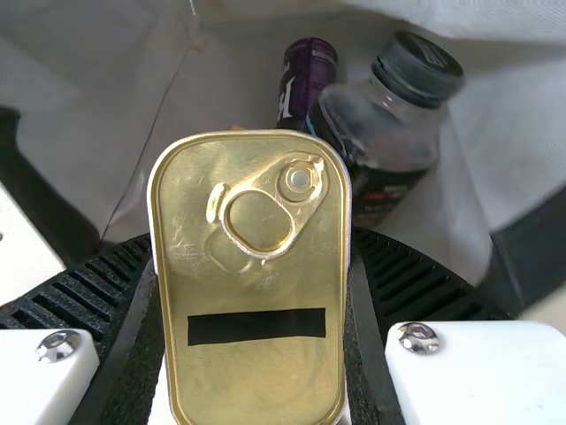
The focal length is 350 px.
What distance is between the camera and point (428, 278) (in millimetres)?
86

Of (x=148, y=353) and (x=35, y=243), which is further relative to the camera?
(x=35, y=243)

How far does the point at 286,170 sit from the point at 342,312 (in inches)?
1.70

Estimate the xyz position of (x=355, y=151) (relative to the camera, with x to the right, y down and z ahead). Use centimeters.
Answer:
(3.5, -2.9, 17.0)

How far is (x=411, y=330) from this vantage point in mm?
64

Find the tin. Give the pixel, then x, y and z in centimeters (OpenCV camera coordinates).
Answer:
(256, 363), at (-0.8, 4.3, 9.9)

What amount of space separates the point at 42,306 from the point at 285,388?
67 mm

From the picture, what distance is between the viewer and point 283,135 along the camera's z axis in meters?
0.092

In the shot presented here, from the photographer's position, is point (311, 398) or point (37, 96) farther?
point (37, 96)

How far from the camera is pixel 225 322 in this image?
0.321ft

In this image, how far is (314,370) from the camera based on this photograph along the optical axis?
101 mm

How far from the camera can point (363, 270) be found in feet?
0.304

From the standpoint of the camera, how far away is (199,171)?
3.62 inches

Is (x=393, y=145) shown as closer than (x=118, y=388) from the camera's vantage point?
No

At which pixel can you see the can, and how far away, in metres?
(306, 81), 0.309 metres

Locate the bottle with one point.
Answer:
[380,146]

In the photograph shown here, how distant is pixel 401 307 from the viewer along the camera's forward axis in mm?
79

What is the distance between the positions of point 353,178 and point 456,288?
0.336ft

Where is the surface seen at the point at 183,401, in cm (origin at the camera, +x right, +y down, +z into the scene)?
(-2.9, 5.4, 9.9)

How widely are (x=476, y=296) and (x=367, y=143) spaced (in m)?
0.105
